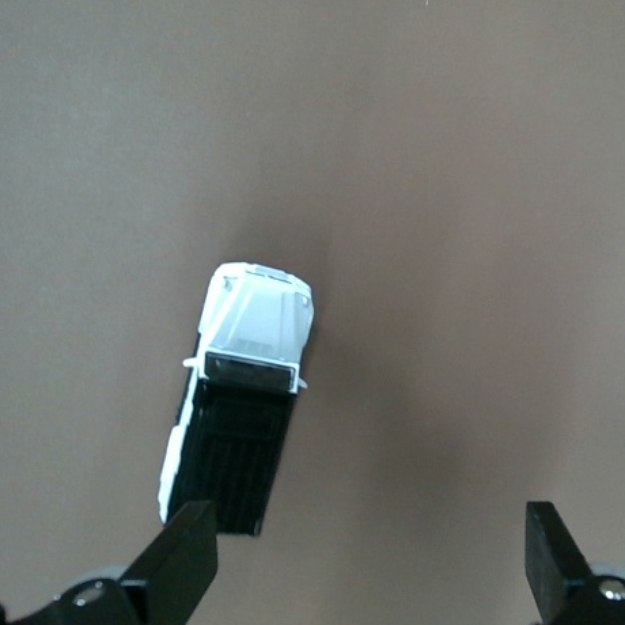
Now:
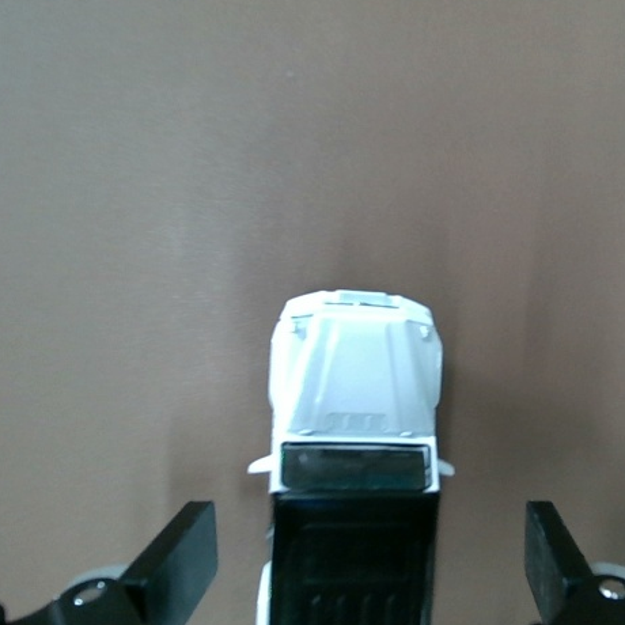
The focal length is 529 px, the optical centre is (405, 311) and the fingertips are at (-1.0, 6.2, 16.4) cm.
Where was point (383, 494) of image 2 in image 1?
[263, 389]
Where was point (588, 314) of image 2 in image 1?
[411, 309]
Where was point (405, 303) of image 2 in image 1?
[296, 281]
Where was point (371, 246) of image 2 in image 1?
[281, 237]
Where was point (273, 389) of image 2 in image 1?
[204, 319]
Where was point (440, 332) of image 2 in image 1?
[314, 302]
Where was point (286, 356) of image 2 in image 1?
[215, 300]
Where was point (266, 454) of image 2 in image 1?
[193, 356]
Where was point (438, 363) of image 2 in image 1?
[309, 321]
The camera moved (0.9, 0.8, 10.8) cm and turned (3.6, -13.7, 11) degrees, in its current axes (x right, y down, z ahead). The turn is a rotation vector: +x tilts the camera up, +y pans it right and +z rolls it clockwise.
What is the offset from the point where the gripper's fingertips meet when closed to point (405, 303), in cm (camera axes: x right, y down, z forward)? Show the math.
Match in image 1: (296, 281)
Lens distortion: small, but the parallax is too slight for a reliable depth
Depth by eye ≈ 16.9 cm
Right of the camera = (x - centre x) × depth / focal length = (405 - 405) × 16.9 / 529 = 0.0 cm
Down from the camera = (y - centre y) × depth / focal length = (303 - 311) × 16.9 / 529 = -0.3 cm
Offset = (right, down, depth) - fingertips = (0.0, -0.3, 16.9) - (-1.0, 6.2, 16.4) = (1.0, -6.5, 0.5) cm
Is that point where the fingertips would close? no
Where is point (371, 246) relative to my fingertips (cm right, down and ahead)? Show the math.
Match in image 1: (281, 237)
Lens distortion: small
With the camera's turn undone = (281, 237) rotated by (-3.6, 13.7, -11) degrees = (401, 284)
Shift in y = 284 - 246 = 38 px
Pixels from centre = 284 - 311 = -27 px
Depth = (focal length × move down - pixels from centre × move ahead) / shift = (529 × 0.8 - (-27) × 10.8) / 38 = (423.2 - (-291.6)) / 38 = 714.8 / 38 = 18.8 cm
Right of the camera = (x - centre x) × depth / focal length = (371 - 405) × 18.8 / 529 = -1.2 cm
Down from the camera = (y - centre y) × depth / focal length = (246 - 311) × 18.8 / 529 = -2.3 cm
Offset = (right, down, depth) - fingertips = (-1.2, -2.3, 18.8) - (-1.0, 6.2, 16.4) = (-0.2, -8.5, 2.4) cm
Is that point where the fingertips would close? no
